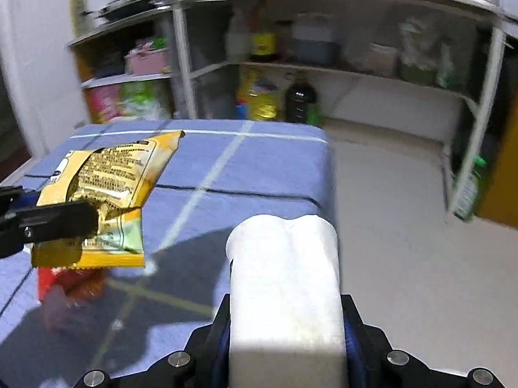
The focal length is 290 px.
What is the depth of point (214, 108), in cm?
119.3
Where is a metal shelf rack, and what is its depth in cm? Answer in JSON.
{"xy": [350, 71], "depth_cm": 94.2}
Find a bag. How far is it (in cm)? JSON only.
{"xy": [106, 202], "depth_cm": 12.9}
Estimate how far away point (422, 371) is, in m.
0.068
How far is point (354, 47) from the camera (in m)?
0.930
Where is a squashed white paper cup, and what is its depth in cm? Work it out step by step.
Pixel: (286, 316)
Edges: (230, 325), (343, 320)
Size in pixels = √((343 − 230)² + (325 − 320)²) = 113 px
Physical size ≈ 3.7 cm
Depth = focal length × physical size / size in pixels = 290 × 3.7 / 113 = 9.5 cm
